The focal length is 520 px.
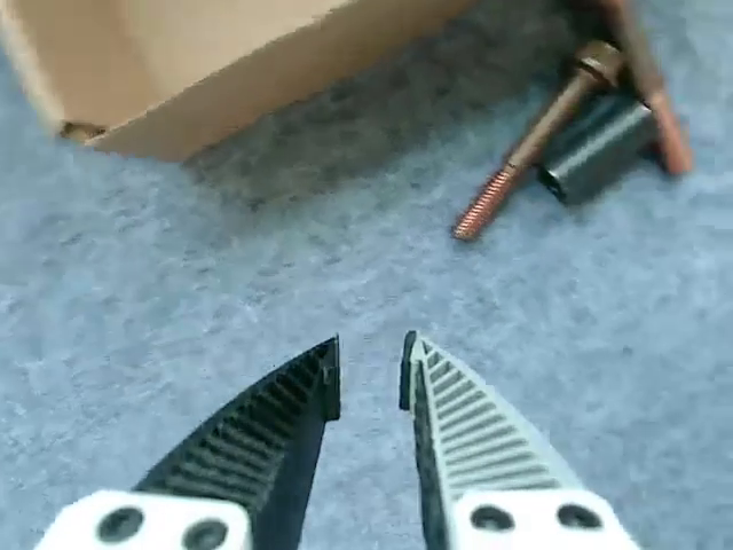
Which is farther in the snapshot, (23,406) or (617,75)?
(23,406)

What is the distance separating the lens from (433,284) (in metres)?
0.186

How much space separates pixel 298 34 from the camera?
0.126 meters

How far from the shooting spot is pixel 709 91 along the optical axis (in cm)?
16.8

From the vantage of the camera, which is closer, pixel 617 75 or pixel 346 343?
pixel 617 75

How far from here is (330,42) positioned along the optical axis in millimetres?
142

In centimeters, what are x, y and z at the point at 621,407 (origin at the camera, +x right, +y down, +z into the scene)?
(9.1, 4.8, 18.5)

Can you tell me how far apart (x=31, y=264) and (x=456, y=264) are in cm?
16.3

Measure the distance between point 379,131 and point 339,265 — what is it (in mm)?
50

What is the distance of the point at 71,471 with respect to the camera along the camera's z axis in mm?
210

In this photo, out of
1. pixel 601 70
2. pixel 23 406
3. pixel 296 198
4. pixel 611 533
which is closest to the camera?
pixel 611 533

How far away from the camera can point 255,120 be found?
7.21 inches

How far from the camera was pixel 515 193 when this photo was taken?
17.9 cm

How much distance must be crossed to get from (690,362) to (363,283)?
0.117 meters

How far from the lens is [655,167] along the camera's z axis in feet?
0.568

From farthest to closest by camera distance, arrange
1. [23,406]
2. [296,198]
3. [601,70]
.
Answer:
[23,406] > [296,198] > [601,70]

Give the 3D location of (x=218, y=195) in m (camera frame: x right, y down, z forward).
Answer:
(-0.054, -0.029, 0.190)

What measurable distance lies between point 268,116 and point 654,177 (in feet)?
0.440

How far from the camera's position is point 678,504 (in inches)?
7.43

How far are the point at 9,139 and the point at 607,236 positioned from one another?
22.3 cm

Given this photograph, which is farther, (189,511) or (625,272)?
(625,272)

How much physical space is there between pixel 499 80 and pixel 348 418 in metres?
0.133

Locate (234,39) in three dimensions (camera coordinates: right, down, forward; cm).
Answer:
(-4.6, -8.2, 18.0)
